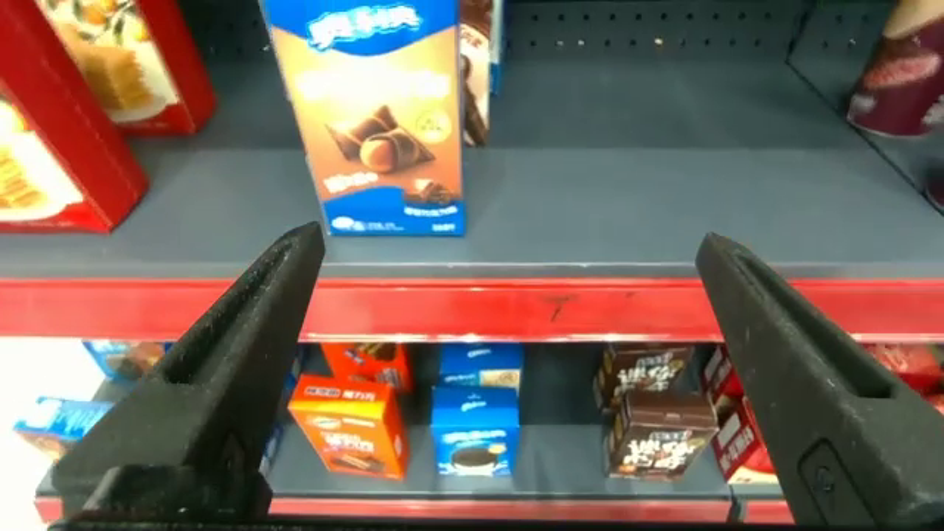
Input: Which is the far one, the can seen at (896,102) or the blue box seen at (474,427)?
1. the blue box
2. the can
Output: 1
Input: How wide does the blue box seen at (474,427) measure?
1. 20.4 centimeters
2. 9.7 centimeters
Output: 2
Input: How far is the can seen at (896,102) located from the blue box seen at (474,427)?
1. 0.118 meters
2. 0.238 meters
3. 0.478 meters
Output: 3
